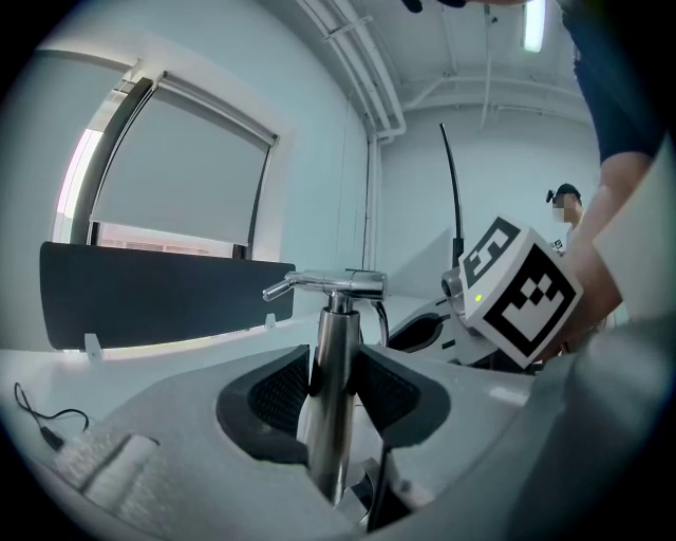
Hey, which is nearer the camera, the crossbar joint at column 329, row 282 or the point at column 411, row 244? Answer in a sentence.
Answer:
Between the point at column 411, row 244 and the crossbar joint at column 329, row 282, the nearer to the camera turns out to be the crossbar joint at column 329, row 282.
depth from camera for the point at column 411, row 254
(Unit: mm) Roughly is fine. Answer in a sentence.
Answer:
Relative to the camera, the point at column 411, row 254 sits at a depth of 1620 mm.
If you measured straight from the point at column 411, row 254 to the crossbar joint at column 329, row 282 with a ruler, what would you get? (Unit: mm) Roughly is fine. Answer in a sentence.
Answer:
Taking depth into account, the point at column 411, row 254 and the crossbar joint at column 329, row 282 are 1737 mm apart.
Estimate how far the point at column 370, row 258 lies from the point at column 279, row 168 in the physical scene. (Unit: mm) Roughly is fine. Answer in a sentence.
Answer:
distance from the point at column 279, row 168 to the point at column 370, row 258 is roughly 1135 mm
